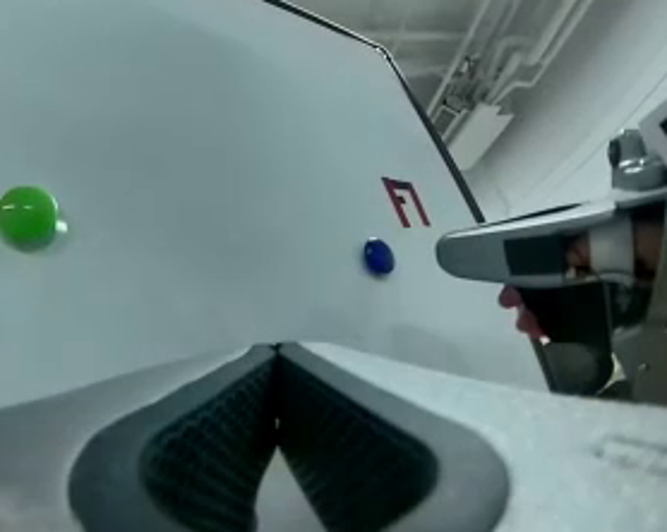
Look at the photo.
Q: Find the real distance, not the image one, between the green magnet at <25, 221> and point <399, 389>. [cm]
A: It's about 16.8 cm.
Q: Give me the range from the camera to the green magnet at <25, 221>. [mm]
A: Roughly 132 mm.
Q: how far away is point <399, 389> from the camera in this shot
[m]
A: Approximately 0.090 m.
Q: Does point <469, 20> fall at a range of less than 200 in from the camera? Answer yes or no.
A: yes
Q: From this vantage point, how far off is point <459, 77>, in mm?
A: Around 2748 mm.
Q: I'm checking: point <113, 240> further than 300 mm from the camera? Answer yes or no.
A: no
